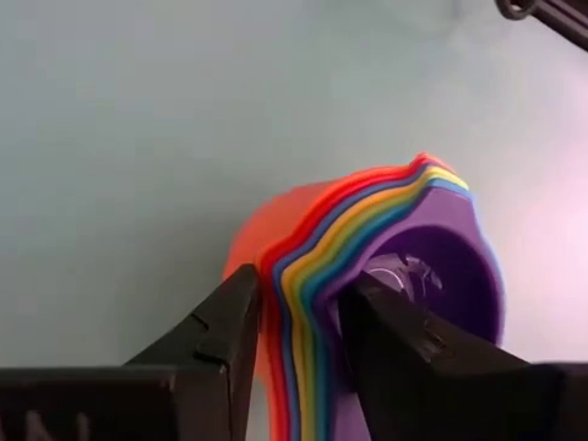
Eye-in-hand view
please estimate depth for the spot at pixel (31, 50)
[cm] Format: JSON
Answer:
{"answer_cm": 14.9}
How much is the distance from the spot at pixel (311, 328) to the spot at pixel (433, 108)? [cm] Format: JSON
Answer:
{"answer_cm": 17.7}
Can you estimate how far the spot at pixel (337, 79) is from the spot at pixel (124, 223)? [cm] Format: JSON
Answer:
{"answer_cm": 12.7}
